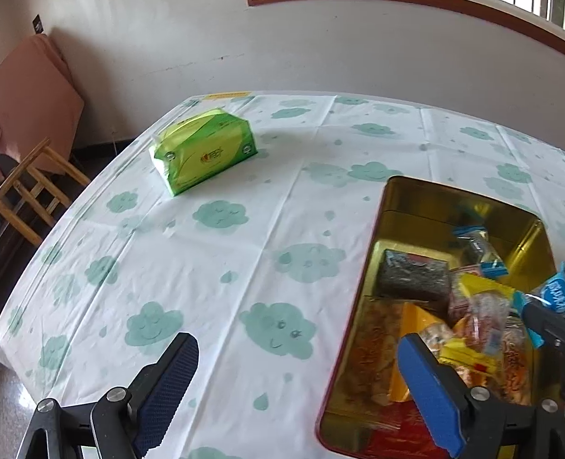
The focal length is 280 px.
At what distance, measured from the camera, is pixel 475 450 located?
3.9cm

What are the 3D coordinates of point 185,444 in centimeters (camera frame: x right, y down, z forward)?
(-7.7, 15.9, 15.6)

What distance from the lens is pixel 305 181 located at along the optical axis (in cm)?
33.5

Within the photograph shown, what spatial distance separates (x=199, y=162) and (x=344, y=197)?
0.614ft

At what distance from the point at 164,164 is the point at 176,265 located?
0.142m

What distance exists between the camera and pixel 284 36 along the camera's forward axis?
1.004 metres

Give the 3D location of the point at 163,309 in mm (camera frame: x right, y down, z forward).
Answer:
(-115, 73, 242)

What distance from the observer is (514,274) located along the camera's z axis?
20.8 cm

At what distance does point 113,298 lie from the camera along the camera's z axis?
25.9 cm

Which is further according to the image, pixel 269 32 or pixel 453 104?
pixel 269 32

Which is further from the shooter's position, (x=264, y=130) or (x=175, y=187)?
(x=264, y=130)

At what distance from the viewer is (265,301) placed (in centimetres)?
23.4

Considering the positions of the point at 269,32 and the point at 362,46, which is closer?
the point at 362,46

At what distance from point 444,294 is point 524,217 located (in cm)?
13.4

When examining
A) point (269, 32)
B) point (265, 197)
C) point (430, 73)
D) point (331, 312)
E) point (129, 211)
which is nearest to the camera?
point (331, 312)

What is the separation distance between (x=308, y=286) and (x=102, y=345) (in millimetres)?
216

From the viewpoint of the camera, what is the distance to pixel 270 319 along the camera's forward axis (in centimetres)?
22.1

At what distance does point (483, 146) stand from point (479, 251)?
266mm

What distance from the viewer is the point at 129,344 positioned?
0.220 m

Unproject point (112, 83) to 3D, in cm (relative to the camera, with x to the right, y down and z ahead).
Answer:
(-112.9, -100.4, 142.3)

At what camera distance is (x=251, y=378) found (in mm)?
189

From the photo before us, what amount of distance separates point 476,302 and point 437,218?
143mm

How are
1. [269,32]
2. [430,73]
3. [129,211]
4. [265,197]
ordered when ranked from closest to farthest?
[265,197] → [129,211] → [430,73] → [269,32]
